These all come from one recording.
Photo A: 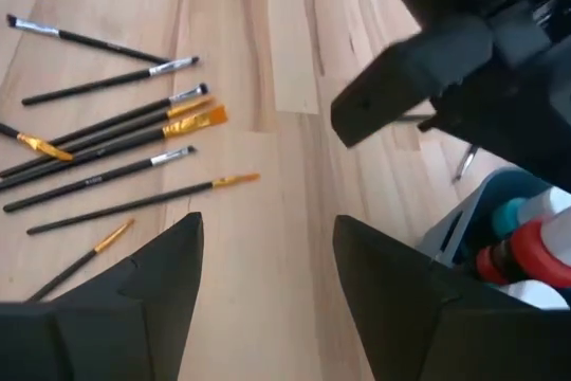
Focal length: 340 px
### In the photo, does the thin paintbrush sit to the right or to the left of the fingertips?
left

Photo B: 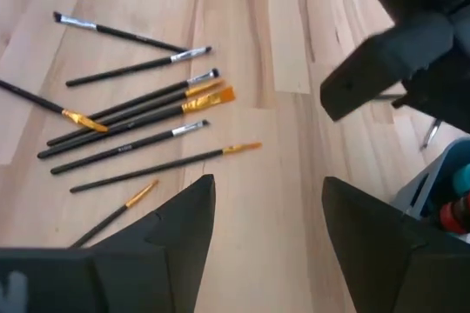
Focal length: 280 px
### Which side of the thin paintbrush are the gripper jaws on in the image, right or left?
right

